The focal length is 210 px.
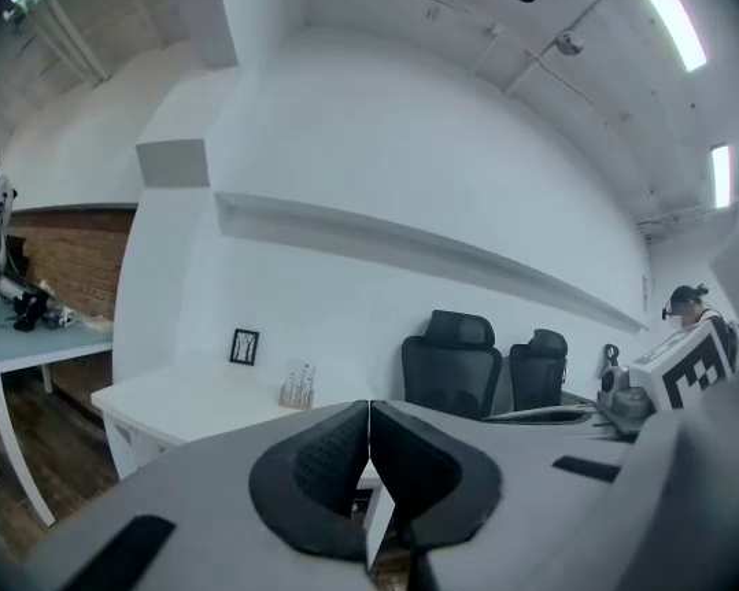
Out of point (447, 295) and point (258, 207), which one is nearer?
point (258, 207)

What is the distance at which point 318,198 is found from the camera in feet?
2.63

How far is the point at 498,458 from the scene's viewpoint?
47 mm

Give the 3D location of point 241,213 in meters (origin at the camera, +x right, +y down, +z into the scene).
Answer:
(-0.621, -0.405, 0.882)

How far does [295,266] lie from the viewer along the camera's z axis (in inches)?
36.34

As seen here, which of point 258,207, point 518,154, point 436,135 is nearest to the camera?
point 258,207

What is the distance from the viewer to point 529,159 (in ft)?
3.62

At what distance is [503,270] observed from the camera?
115.9 centimetres

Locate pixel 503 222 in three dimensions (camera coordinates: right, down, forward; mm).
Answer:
(733, -400, 990)

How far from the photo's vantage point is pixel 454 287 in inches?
42.57

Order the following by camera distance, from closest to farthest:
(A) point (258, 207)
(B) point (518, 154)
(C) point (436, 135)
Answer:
1. (A) point (258, 207)
2. (C) point (436, 135)
3. (B) point (518, 154)

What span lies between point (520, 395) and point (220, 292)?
5.408 feet

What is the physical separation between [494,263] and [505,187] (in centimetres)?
46.5

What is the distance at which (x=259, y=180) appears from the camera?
29.64 inches

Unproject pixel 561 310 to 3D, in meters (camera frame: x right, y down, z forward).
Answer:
(1.494, 0.110, 1.276)

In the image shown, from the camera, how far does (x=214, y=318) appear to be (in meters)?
0.82

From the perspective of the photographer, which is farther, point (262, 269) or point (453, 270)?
point (453, 270)

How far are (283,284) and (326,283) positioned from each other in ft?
0.66

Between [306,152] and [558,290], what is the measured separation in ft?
6.13

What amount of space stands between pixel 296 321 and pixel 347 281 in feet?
0.98

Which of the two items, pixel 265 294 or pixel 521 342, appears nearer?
pixel 265 294

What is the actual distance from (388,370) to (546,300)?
1261 millimetres

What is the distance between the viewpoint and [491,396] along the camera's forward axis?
0.89 metres
